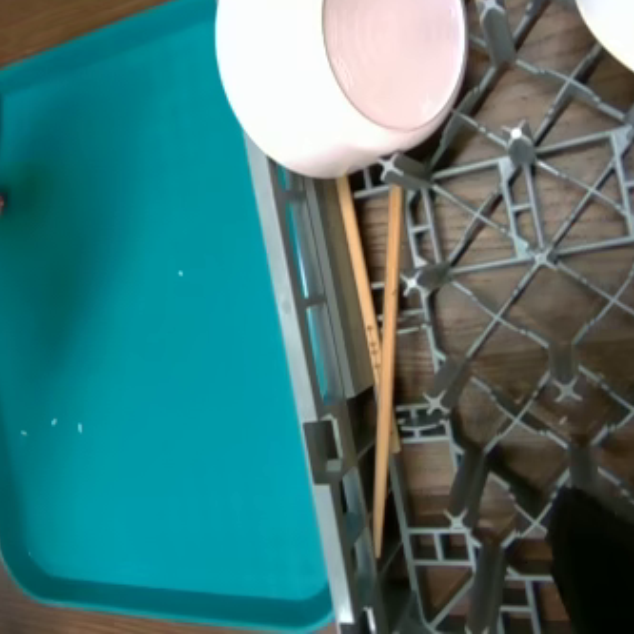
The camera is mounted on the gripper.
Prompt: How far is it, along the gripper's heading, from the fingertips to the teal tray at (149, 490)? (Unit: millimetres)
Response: The teal tray at (149, 490) lies ahead of the gripper tips, along the gripper axis, by 273mm.

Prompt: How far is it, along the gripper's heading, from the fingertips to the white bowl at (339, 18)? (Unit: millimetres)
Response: The white bowl at (339, 18) lies ahead of the gripper tips, along the gripper axis, by 186mm.

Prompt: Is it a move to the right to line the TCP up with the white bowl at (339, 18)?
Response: yes

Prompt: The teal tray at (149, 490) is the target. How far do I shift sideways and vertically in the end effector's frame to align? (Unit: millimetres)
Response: The alignment correction needed for the teal tray at (149, 490) in the gripper's frame is 82mm left and 246mm down.

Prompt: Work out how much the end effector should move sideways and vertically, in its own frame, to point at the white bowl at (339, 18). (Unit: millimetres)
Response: The alignment correction needed for the white bowl at (339, 18) in the tool frame is 29mm right and 67mm up.

